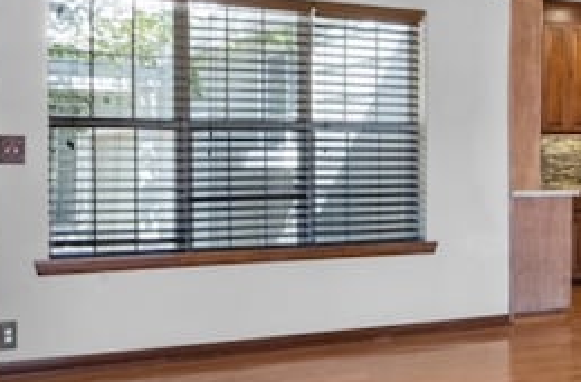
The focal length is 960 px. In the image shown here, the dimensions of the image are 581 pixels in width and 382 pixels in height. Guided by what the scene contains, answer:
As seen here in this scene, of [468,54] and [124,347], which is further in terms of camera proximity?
[468,54]

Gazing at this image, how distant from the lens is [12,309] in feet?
16.3

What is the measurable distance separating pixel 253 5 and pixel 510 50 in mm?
1999

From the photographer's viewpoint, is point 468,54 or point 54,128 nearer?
point 54,128

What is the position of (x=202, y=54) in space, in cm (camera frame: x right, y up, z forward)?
(-51, 78, 555)

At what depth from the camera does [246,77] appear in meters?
5.70

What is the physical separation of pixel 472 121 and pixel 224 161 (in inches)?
72.6

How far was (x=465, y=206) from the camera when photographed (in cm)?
647

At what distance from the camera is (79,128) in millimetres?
5177

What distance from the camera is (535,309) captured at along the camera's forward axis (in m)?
6.91

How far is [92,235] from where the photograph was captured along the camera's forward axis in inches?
205

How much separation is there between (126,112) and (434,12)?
2.22m

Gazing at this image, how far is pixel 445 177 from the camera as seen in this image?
6382 mm

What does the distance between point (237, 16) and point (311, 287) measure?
5.48 ft

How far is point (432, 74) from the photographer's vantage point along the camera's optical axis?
632cm

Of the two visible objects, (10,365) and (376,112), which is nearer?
(10,365)

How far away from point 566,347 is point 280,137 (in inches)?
85.3

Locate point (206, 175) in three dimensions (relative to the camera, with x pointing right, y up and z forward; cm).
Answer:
(-49, 9, 557)

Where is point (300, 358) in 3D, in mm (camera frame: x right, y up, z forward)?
(56, -961, 5490)

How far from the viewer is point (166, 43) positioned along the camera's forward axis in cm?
544

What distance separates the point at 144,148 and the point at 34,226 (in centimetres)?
76
